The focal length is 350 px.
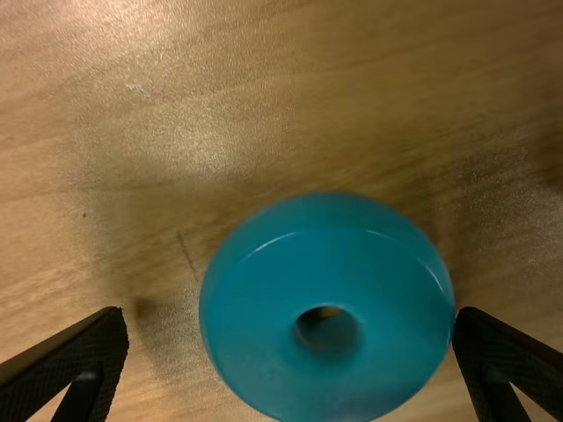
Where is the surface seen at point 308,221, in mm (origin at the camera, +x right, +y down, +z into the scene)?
(5, 3, 74)

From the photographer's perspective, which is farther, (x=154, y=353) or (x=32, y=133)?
(x=154, y=353)

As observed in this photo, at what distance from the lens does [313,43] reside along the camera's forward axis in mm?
78

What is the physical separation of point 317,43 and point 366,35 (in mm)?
11

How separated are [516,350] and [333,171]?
0.053m

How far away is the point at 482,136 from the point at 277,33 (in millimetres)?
55

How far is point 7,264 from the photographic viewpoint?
0.317 ft

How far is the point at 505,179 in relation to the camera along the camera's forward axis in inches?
3.46

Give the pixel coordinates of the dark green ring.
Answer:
(378,272)

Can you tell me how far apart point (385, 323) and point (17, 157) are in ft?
0.328

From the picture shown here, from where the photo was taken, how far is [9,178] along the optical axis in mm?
89

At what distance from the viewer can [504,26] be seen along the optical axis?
0.251 feet

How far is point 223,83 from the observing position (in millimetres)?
81

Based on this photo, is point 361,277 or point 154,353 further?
point 154,353

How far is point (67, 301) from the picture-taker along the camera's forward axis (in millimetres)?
100

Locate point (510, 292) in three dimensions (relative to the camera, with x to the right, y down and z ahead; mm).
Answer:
(65, 24, 98)

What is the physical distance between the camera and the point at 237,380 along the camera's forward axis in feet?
0.277
